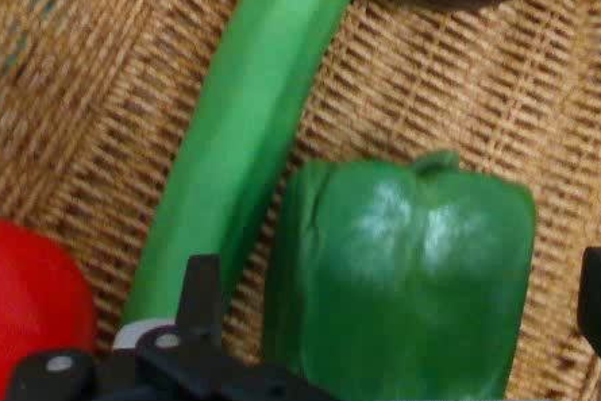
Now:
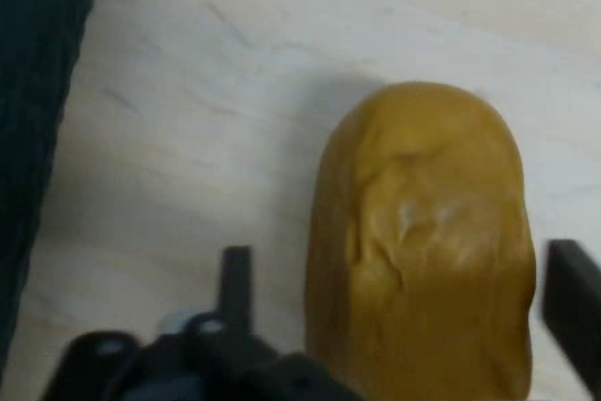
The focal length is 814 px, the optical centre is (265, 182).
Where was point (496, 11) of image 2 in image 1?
out of view
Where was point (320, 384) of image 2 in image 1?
on the gripper
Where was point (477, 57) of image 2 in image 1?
out of view
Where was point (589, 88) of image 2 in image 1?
out of view
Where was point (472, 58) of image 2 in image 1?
out of view
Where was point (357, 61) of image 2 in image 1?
out of view
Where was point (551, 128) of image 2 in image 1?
out of view
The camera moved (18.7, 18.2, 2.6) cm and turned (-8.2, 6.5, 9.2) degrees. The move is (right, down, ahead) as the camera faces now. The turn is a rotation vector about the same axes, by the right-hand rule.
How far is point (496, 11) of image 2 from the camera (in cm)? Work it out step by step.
Match in image 1: out of view, so can't triangulate
Depth by eye ≈ 22.3 cm
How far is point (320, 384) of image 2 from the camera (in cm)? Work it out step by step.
Match in image 1: it moves with the camera, so can't triangulate
Depth by eye ≈ 11.6 cm
